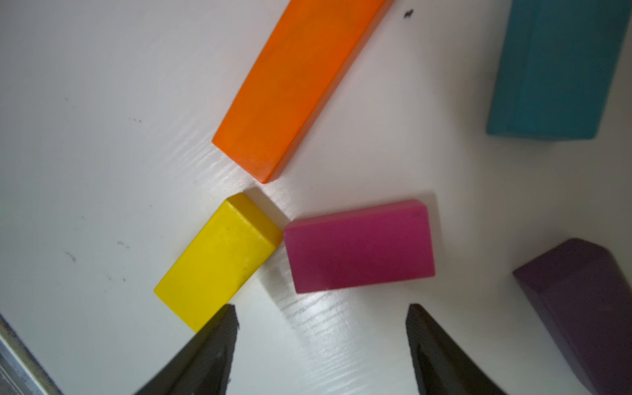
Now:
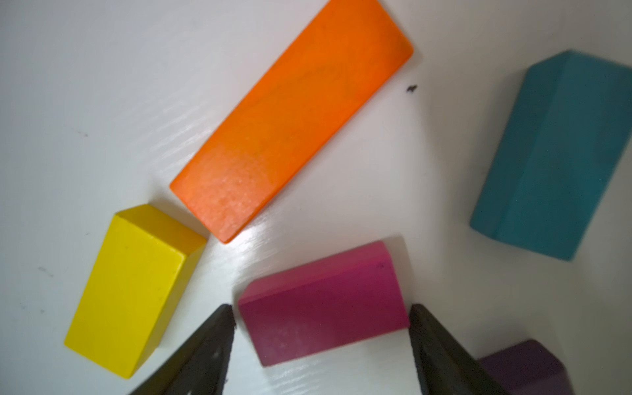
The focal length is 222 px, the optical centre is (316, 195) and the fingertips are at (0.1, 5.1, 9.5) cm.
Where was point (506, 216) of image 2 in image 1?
[518, 106]
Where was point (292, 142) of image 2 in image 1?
[307, 78]
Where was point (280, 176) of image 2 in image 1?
[303, 111]
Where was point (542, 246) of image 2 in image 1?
[562, 128]
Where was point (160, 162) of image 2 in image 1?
[201, 131]
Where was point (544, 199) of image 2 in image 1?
[555, 80]
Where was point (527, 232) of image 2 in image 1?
[543, 117]
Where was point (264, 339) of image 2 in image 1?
[301, 269]
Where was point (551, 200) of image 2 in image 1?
[563, 80]
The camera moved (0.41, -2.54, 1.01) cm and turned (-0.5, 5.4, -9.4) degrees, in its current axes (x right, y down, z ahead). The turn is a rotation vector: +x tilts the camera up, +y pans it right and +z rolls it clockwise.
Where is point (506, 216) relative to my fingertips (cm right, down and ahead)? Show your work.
Same point in image 1: (518, 106)
Lens distortion: small, but non-square pixels can throw off triangulation
Depth ≈ 7.6 cm
Right of the camera = (x − centre x) × depth / focal length = (506 − 316) × 7.6 / 222 = 6.5 cm
Down from the camera = (y − centre y) × depth / focal length = (216 − 195) × 7.6 / 222 = 0.7 cm
Offset = (right, down, depth) − fingertips = (6.5, 0.7, 7.6) − (0.1, 5.1, 9.5) = (6.4, -4.4, -1.9) cm
Between the fingers? no
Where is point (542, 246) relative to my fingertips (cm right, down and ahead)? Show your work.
Same point in image 1: (562, 128)
Lens distortion: small, but non-square pixels can throw off triangulation
Depth ≈ 7.8 cm
Right of the camera = (x − centre x) × depth / focal length = (542 − 316) × 7.8 / 222 = 7.9 cm
Down from the camera = (y − centre y) × depth / focal length = (246 − 195) × 7.8 / 222 = 1.8 cm
Offset = (right, down, depth) − fingertips = (7.9, 1.8, 7.8) − (0.1, 5.1, 9.5) = (7.8, -3.3, -1.7) cm
Between the fingers? no
